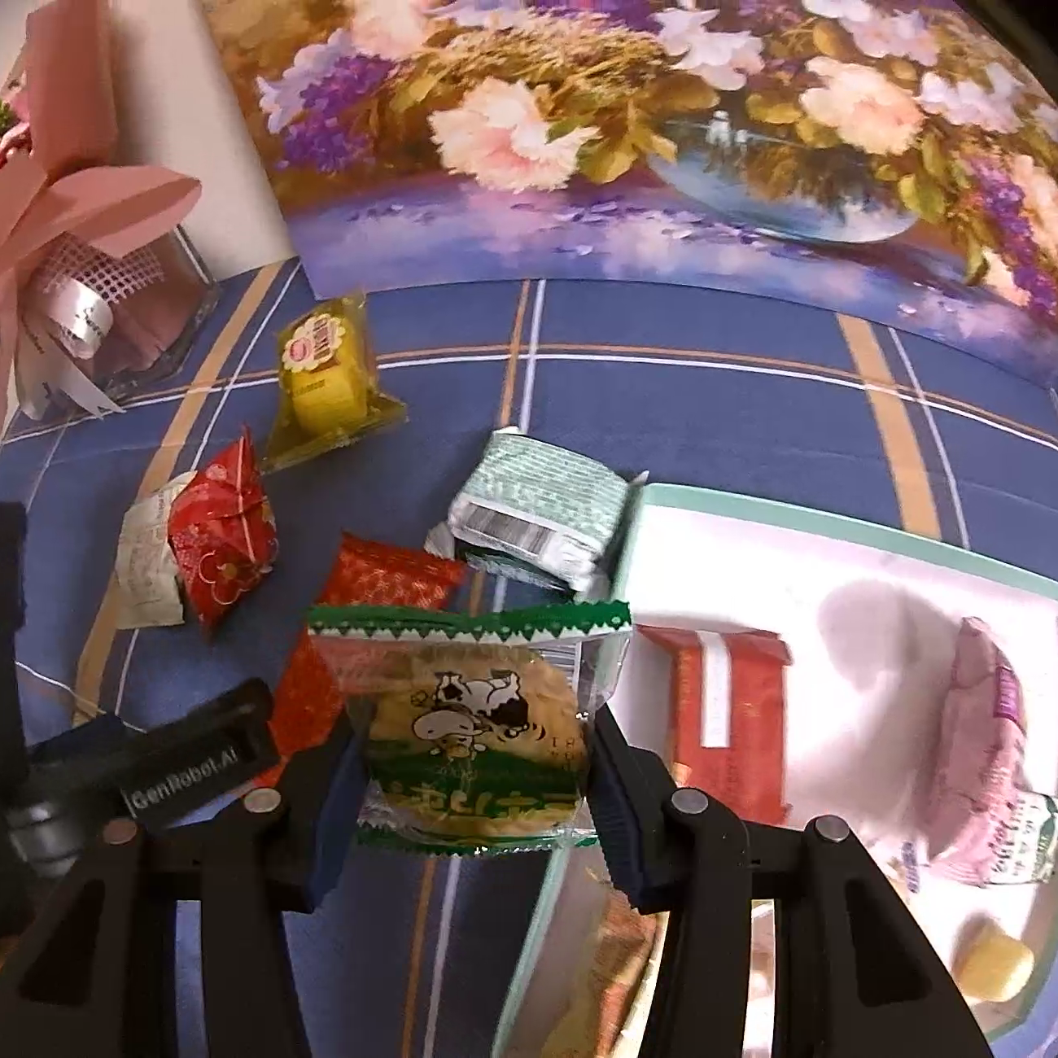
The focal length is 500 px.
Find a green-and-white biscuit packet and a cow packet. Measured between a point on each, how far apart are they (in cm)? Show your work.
Green-and-white biscuit packet: pixel (535, 501), depth ≈ 18.4 cm
Cow packet: pixel (471, 714), depth ≈ 9.4 cm
Gap in the image plane ≈ 5.9 cm
Depth gap = 18.4 - 9.4 = 9.0 cm
Straight-line distance = √(gap in the image plane² + depth gap²) = √(5.9² + 9.0²) = 10.8 cm
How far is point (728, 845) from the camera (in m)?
0.061
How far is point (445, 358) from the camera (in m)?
0.260
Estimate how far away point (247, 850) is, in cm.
6.2
